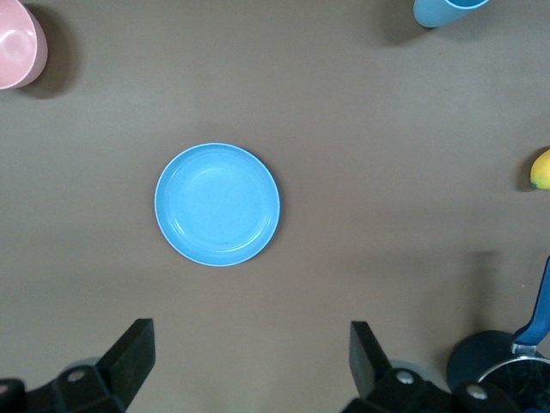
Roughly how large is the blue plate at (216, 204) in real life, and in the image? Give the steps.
True span ≈ 20.3 cm
Edges: (154, 204), (280, 204)
Span in pixels = 280 − 154 = 126 px
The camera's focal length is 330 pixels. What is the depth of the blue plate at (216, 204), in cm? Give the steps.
Depth = focal length × true span ÷ span in pixels = 330 × 20.3 ÷ 126 = 53.2 cm
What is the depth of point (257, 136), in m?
0.529
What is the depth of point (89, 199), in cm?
55.2
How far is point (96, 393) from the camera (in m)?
0.098
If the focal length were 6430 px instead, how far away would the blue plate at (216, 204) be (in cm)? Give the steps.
Depth = focal length × true span ÷ span in pixels = 6430 × 20.3 ÷ 126 = 1035.9 cm
